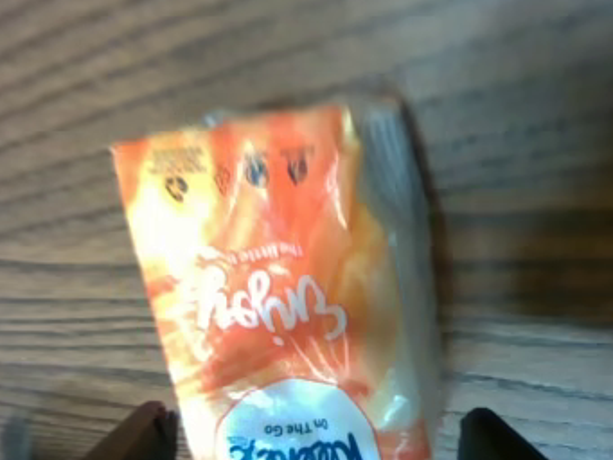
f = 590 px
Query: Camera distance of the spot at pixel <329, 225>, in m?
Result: about 0.095 meters
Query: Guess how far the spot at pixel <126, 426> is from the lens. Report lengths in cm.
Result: about 8.4 centimeters
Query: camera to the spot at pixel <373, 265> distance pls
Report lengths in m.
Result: about 0.096 meters
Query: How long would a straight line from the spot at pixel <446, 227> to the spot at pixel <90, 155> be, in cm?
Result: about 9.0 centimeters
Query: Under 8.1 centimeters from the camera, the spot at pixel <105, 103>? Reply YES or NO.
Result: NO
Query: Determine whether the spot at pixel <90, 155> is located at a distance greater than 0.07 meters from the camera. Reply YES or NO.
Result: YES
